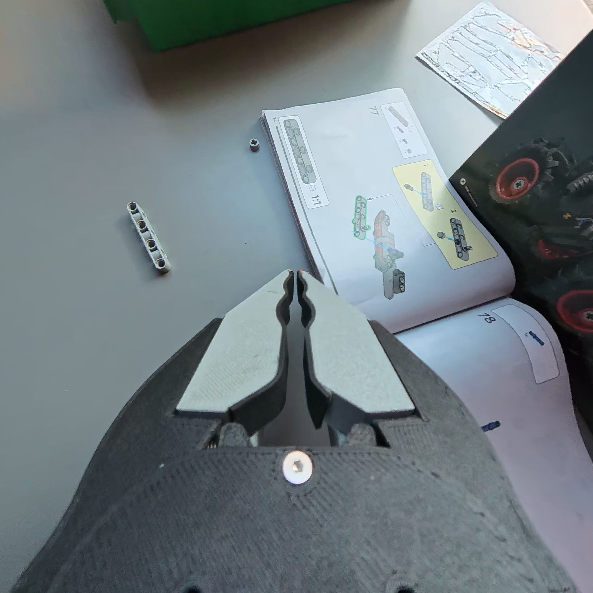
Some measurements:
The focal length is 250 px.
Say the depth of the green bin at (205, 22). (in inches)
8.1
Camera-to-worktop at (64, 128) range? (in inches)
7.6
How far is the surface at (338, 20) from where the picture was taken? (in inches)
9.1
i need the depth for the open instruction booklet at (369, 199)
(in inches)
7.3
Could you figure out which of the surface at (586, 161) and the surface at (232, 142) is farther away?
surface at (232, 142)
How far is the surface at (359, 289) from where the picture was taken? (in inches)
6.4
